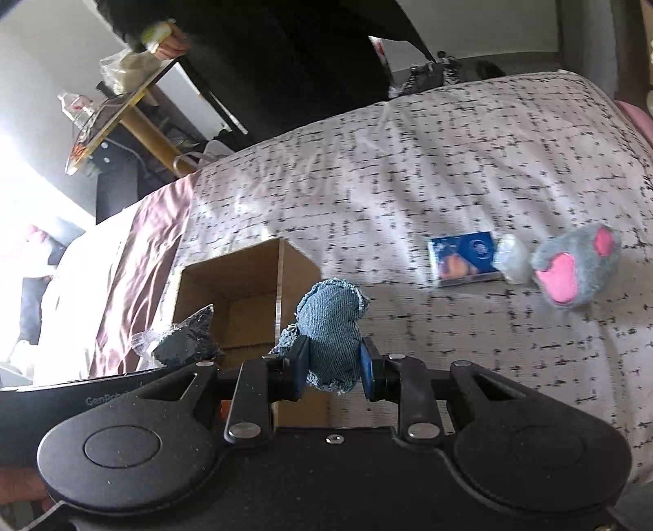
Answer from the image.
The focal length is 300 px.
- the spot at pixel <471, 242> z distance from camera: 12 in.
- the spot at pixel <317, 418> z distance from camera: 10 in.
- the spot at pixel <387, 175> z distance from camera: 16 in.
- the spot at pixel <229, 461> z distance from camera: 2 in.
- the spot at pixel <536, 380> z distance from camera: 9 in.
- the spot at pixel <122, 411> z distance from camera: 2 in.
